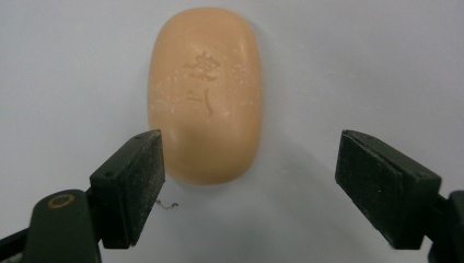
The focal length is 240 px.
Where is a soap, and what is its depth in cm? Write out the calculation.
Location: (205, 100)
Opposite edges: (148, 95), (262, 95)
Apparent size = 262 − 148 = 114 px
Physical size ≈ 5.4 cm
Depth = focal length × physical size / apparent size = 240 × 5.4 / 114 = 11.4 cm
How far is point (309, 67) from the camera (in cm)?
13.2
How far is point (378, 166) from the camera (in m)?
0.073
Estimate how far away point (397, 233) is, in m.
0.067
